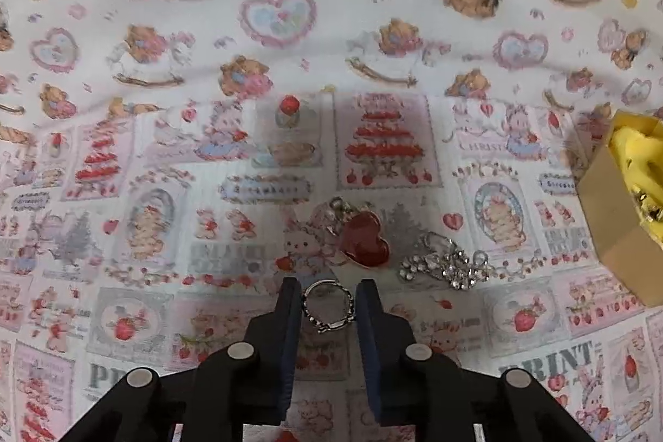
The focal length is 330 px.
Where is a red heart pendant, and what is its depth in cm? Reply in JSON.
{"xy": [363, 245], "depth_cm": 14.7}
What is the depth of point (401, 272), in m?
0.14
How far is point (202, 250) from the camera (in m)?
0.14
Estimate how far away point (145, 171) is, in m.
0.17
